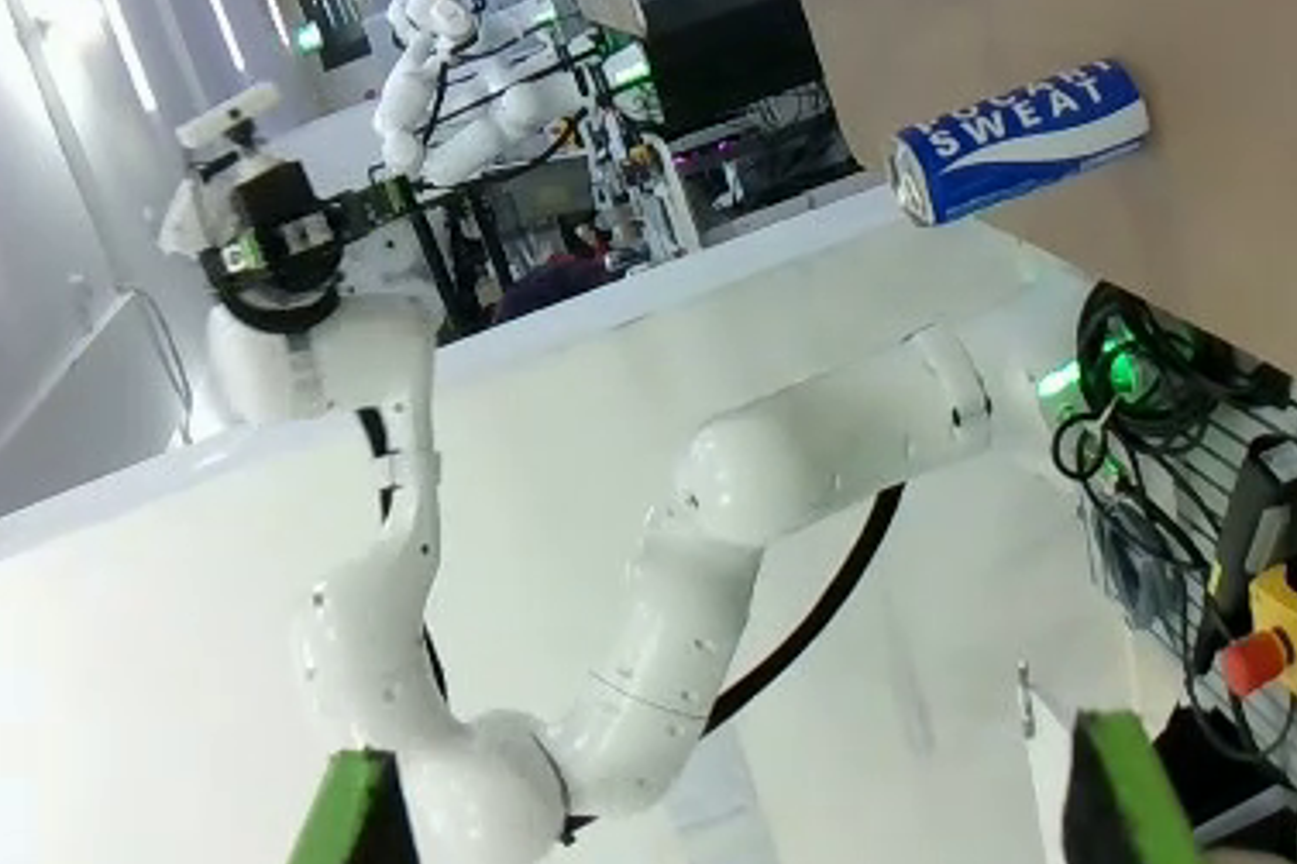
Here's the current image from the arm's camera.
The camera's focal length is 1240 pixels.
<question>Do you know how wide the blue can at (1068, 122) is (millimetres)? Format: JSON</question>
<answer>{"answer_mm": 49}</answer>
